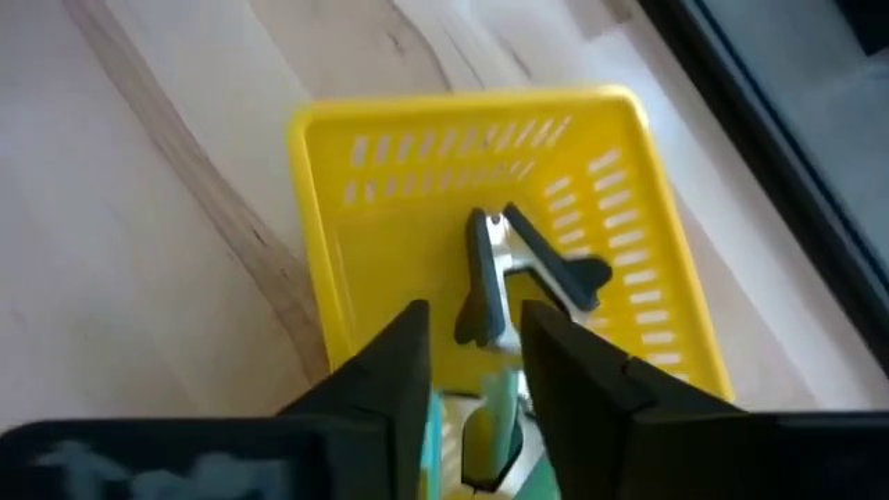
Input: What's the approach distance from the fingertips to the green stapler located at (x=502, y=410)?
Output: 2.5 centimetres
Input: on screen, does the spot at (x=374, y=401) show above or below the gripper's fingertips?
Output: below
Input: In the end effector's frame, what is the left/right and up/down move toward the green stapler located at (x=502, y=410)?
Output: right by 0.9 centimetres, down by 4.7 centimetres
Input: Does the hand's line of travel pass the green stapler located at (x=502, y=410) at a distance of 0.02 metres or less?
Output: nope
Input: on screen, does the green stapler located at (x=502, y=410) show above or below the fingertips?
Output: below
